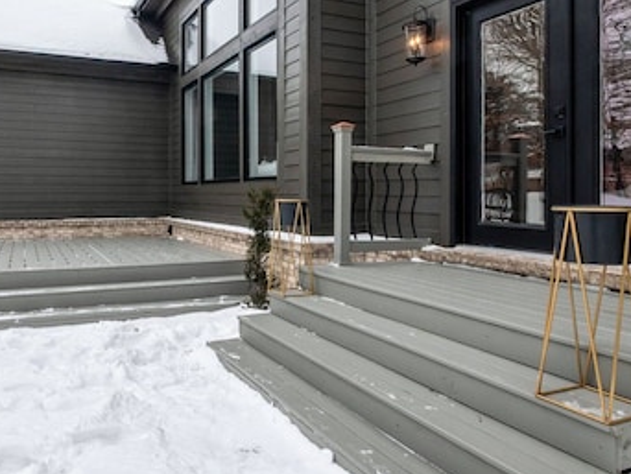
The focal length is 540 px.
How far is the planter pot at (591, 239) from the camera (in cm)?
184.1
